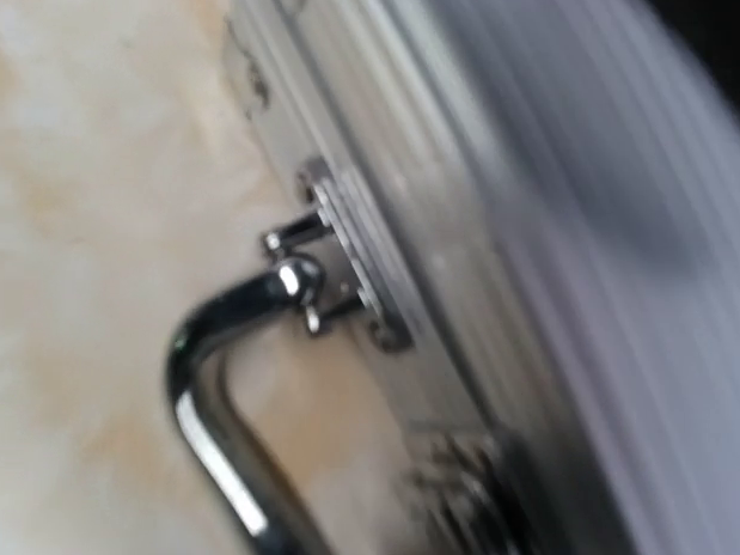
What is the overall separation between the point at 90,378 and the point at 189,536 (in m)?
0.04

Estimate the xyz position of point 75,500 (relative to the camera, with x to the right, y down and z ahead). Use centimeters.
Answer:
(-5.5, 4.2, 10.4)

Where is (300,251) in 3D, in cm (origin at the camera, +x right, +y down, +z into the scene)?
(-1.1, -0.4, 9.7)

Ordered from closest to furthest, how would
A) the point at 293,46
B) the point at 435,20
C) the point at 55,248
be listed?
the point at 435,20, the point at 293,46, the point at 55,248

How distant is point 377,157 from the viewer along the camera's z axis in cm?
8.2

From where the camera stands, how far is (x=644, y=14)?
3.11 inches

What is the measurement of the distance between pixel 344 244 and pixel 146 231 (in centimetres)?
4.6

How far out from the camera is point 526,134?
6.9cm

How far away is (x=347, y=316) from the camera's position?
0.10 meters

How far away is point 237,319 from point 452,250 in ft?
0.13

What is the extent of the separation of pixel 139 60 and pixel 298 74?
0.05m

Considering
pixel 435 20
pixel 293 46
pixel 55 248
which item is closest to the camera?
pixel 435 20

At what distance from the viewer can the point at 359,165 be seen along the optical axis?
0.09m

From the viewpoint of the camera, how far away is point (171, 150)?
0.396 feet

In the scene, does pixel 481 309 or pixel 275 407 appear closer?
pixel 481 309

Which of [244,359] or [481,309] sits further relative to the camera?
[244,359]

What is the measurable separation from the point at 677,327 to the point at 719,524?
27mm

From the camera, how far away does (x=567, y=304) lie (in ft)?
0.22

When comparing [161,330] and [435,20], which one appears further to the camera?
[161,330]

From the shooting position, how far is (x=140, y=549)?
0.348 ft

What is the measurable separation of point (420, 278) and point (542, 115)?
0.03 m

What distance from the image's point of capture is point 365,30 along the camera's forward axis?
72 millimetres

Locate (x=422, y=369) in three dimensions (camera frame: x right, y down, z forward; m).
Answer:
(0.008, 0.014, 0.096)
